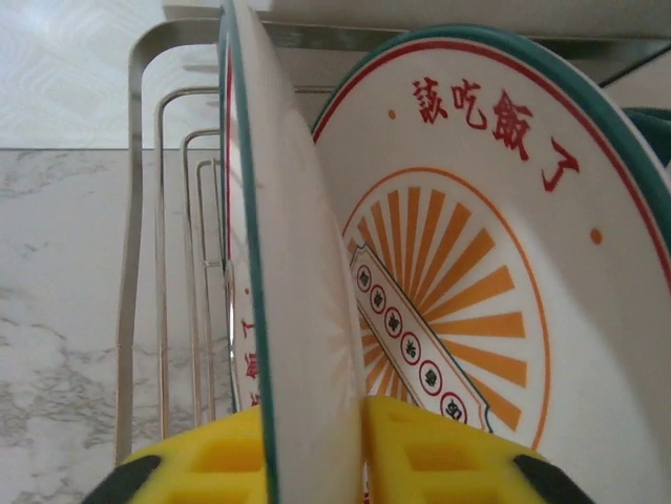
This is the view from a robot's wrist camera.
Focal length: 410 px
Tell me if the surface at (401,341) is beyond 8 cm from the camera. -> yes
Please tell me the depth of the surface at (566,407) as seen from the camera. Answer in a sentence. -> The camera is 9.9 cm from the surface at (566,407).
At what distance from the camera does the surface at (590,401) appear? Answer in a sentence. -> It's roughly 9.2 cm from the lens.
How far away does the surface at (577,335) sit from the point where this was shot? Tell me briefly. -> Estimated at 9.6 cm.
distance the surface at (85,131) and the surface at (577,335)
Tell me briefly. -> Looks like 26.9 cm.
Which is nearer to the camera, would you say: the surface at (160,56) or the surface at (500,291)? Answer in a sentence. -> That's the surface at (500,291).
